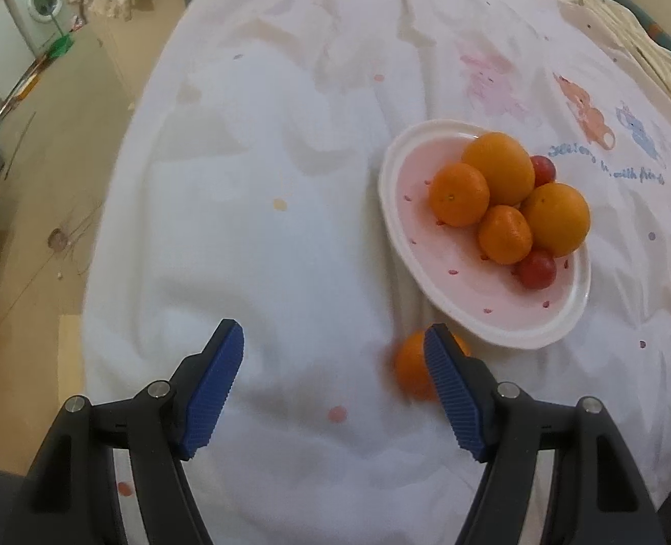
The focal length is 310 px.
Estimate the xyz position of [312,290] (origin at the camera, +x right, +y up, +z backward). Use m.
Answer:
(-0.013, -0.010, -0.177)

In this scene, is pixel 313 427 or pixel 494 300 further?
pixel 494 300

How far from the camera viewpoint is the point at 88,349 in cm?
17.3

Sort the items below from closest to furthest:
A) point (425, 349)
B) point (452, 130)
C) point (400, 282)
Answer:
point (425, 349)
point (400, 282)
point (452, 130)

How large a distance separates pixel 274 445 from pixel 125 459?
9.9cm

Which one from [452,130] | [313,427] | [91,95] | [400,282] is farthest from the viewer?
[91,95]

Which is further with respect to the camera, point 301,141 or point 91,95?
point 91,95

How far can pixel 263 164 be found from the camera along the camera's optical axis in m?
0.197

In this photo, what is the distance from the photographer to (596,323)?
0.196m

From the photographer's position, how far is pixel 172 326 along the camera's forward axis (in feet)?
0.533

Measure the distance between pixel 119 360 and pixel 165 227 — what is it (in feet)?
0.307

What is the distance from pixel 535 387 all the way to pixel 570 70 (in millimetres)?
495

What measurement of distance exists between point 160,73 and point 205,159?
14.7 centimetres

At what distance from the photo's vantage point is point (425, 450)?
163 millimetres

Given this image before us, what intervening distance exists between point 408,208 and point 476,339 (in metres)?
0.102

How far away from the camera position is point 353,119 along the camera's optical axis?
233 mm

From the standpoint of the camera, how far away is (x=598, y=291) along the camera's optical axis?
20.6 cm

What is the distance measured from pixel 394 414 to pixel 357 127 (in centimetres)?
20.7

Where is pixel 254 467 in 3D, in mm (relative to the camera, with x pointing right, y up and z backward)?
(-42, -105, -141)

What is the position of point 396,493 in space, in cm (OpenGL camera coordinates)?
(3.5, -13.0, -14.9)

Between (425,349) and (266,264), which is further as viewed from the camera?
(266,264)

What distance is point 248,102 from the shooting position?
218 mm

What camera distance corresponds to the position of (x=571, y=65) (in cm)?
33.0
